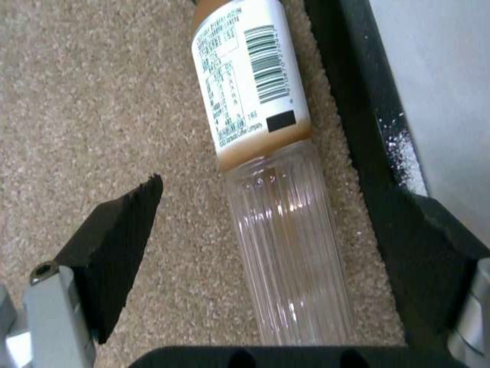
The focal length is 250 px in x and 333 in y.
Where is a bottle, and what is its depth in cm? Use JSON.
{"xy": [249, 78], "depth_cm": 11.4}
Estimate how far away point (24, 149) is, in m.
0.182
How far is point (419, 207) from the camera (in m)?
0.090
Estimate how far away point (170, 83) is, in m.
0.171
